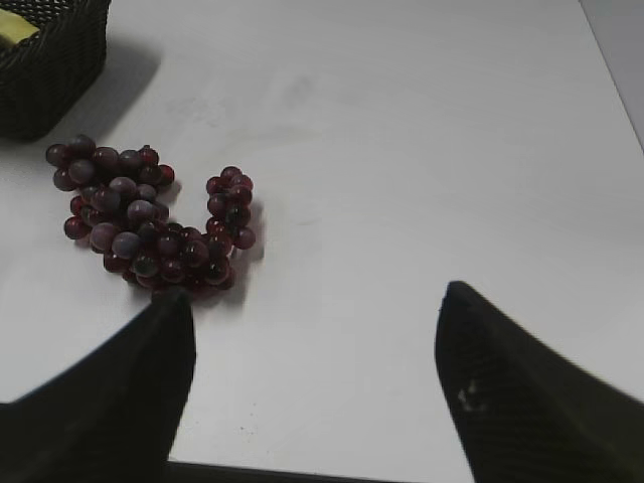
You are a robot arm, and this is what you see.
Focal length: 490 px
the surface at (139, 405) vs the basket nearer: The surface at (139, 405).
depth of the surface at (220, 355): 33.7 cm.
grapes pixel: (152, 215)
